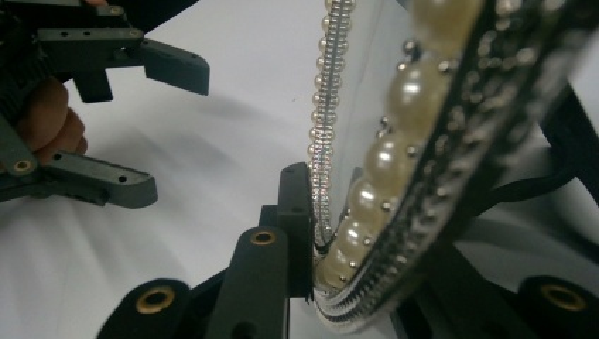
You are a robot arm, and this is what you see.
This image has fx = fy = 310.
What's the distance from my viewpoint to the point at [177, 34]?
38.1 centimetres

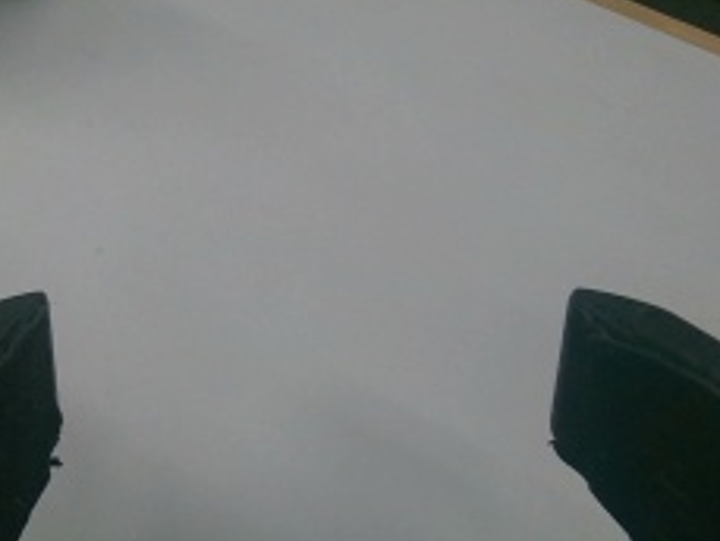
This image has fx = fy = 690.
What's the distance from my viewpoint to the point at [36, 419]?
7.9 centimetres

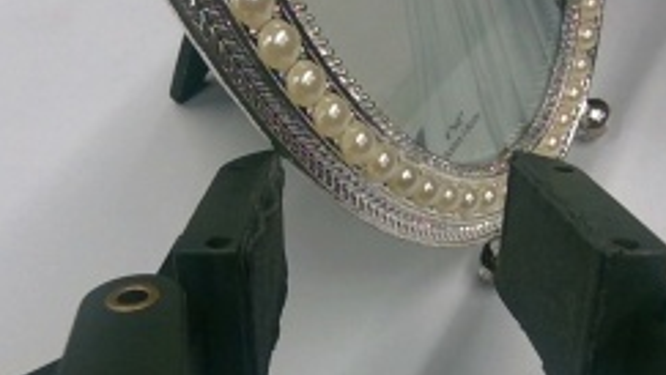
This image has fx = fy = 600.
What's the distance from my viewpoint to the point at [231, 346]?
8.0 centimetres

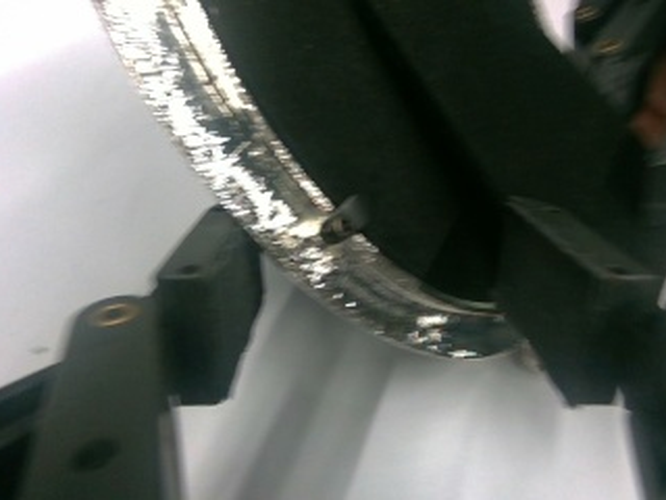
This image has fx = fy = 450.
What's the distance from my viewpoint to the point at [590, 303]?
6.9 centimetres

